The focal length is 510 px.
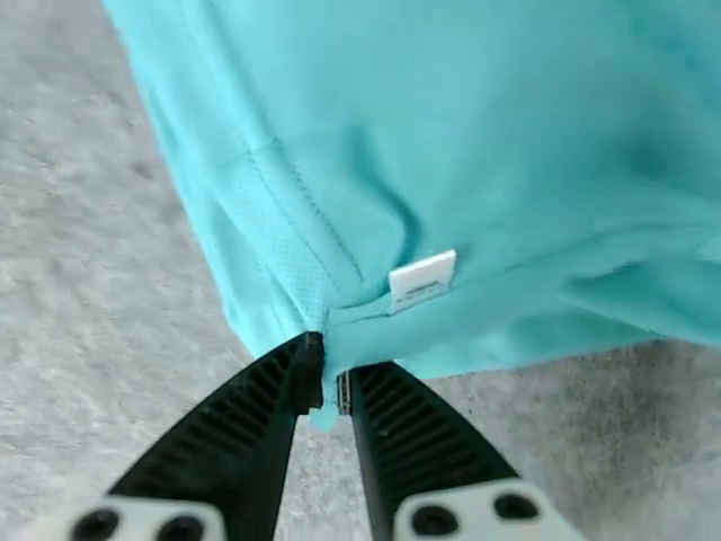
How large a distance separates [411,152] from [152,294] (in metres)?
0.090

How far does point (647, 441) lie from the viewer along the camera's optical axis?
0.690 ft

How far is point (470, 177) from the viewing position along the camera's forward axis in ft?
0.432

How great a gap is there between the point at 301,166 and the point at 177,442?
0.232 feet

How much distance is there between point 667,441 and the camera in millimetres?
210

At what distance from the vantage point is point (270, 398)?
0.346 feet

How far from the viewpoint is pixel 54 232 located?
0.480 feet

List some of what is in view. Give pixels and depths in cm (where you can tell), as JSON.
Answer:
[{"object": "small white label", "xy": [421, 278]}, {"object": "shirt", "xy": [452, 168], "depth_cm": 13.1}]

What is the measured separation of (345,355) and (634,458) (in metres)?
0.159

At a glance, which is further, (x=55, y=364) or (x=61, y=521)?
(x=55, y=364)

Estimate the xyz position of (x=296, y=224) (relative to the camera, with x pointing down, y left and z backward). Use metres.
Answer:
(-0.011, 0.013, -0.134)

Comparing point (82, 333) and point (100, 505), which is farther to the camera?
point (82, 333)

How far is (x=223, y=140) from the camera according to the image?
0.417 feet

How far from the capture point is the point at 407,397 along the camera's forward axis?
106 mm

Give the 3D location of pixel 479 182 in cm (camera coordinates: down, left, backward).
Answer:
(-2.1, -3.4, -13.2)

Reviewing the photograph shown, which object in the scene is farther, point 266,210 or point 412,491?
point 266,210

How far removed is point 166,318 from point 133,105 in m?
0.067

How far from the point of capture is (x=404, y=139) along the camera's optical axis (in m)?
0.128
